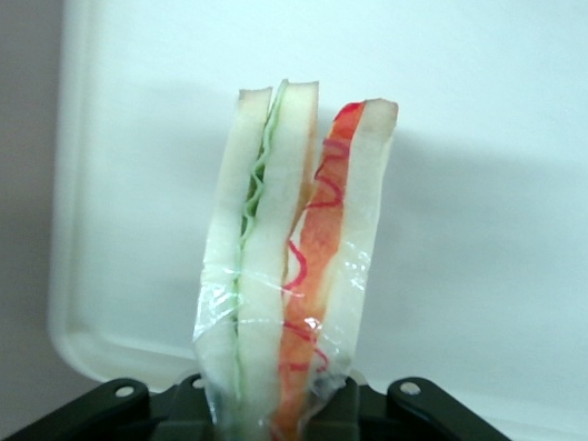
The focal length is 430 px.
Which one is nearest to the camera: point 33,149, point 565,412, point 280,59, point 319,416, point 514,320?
point 319,416

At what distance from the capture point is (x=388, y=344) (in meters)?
0.250

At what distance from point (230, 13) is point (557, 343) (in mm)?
251

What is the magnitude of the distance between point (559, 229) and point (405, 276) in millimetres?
84

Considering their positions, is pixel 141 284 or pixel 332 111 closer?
pixel 332 111

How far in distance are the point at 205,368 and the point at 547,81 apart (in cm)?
19.6

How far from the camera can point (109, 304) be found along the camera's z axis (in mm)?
247

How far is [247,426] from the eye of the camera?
100 mm

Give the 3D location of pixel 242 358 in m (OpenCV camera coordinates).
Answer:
(-0.012, 0.032, 0.102)

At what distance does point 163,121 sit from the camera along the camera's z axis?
8.32 inches

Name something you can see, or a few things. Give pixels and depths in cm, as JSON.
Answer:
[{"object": "tray", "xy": [508, 106], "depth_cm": 20.1}, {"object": "sandwich", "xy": [291, 261], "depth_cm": 10.6}]

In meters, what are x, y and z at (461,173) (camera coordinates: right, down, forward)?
(0.085, -0.024, 0.213)

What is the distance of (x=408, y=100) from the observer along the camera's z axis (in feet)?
0.664

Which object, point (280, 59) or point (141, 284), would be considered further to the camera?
point (141, 284)

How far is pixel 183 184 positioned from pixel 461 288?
15.9 centimetres

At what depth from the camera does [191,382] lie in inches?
4.71

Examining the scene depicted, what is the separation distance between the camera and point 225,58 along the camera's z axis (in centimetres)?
20.0

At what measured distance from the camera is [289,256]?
0.106 metres
